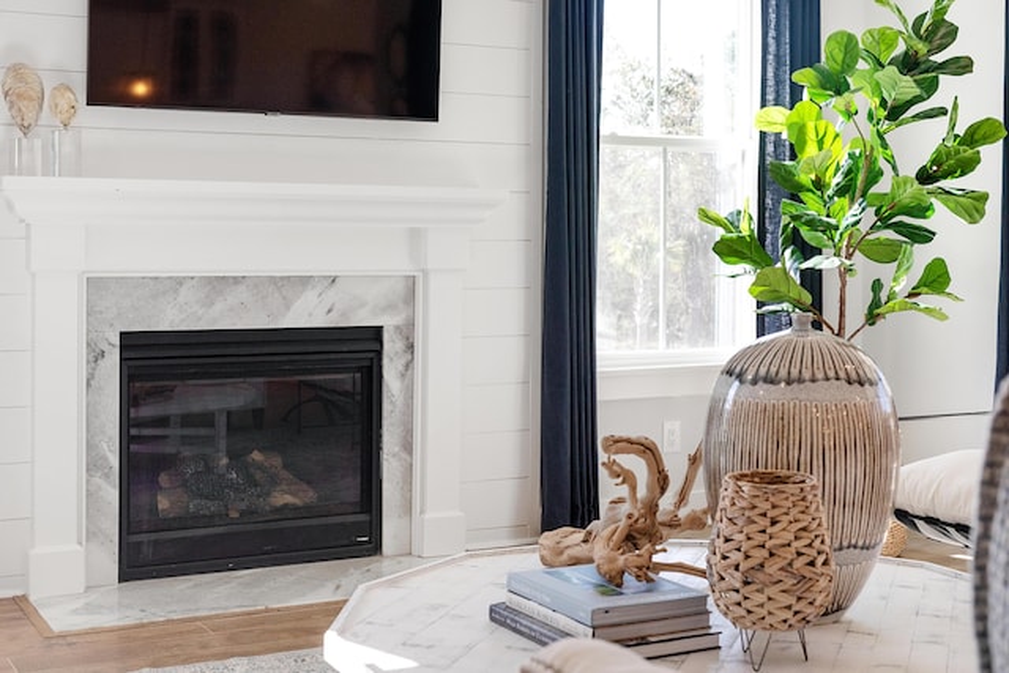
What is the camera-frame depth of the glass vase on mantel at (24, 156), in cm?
363.7
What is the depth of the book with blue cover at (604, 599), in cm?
197.9
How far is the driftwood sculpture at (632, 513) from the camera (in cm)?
215.4
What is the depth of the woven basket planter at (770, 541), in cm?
184.8
